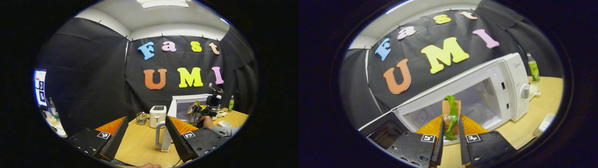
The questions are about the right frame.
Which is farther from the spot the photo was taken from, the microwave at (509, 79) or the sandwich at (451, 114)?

microwave

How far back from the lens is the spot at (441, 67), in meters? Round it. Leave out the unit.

0.54

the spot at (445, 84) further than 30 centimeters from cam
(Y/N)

N

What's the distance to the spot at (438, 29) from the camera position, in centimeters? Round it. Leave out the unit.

52

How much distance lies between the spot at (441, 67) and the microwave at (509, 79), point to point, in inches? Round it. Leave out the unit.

19

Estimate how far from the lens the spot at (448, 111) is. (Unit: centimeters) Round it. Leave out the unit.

12

